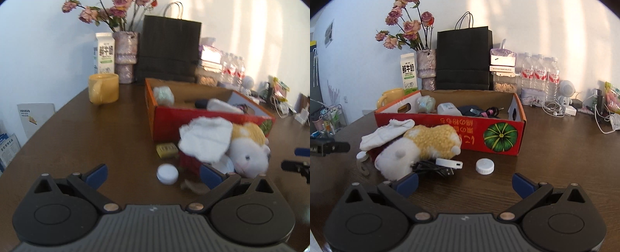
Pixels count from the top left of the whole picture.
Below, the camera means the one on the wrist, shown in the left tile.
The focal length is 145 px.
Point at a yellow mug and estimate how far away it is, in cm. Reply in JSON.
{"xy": [103, 88], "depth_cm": 38.0}
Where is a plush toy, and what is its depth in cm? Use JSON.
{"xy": [250, 153], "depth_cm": 17.8}
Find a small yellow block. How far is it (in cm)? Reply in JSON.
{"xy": [167, 150], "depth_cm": 23.9}
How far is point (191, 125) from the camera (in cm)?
23.7
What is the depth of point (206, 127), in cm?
22.6
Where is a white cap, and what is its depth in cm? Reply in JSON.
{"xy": [167, 173], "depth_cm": 19.7}
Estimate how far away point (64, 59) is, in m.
0.64
